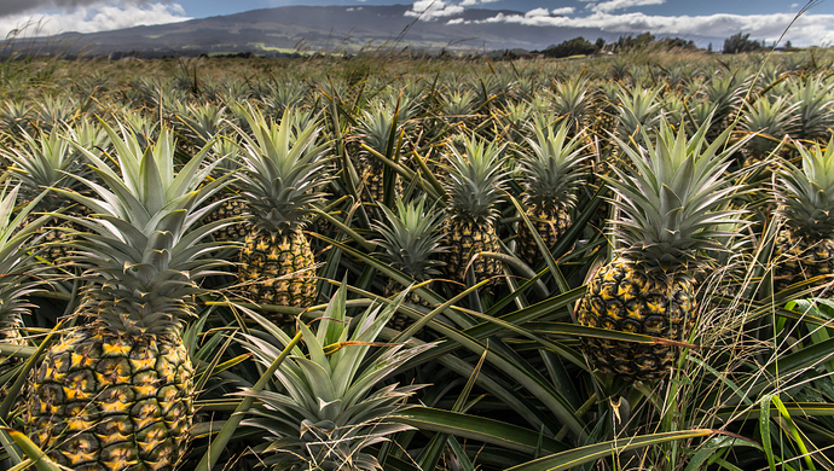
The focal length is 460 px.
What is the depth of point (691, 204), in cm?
55.0
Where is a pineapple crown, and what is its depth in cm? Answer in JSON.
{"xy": [145, 233], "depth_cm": 44.1}
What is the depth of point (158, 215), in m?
0.439
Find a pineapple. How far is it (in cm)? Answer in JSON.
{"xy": [129, 315], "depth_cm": 44.5}
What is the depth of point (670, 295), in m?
0.555
